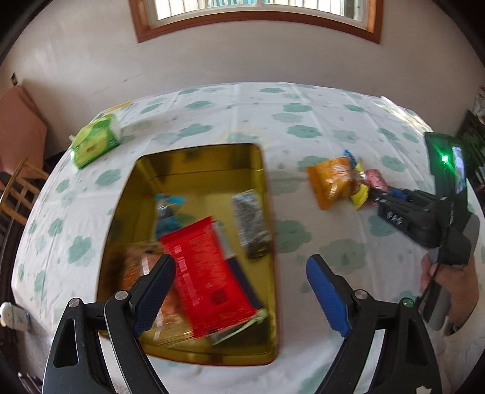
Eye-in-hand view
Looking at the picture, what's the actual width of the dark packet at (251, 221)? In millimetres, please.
27mm
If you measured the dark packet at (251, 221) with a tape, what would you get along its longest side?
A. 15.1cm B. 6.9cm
B
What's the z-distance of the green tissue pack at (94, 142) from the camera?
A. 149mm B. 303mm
B
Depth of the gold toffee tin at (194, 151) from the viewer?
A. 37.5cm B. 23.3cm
B
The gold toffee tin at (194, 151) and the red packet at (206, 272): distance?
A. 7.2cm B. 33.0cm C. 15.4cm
C
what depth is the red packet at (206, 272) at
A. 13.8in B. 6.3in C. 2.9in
B
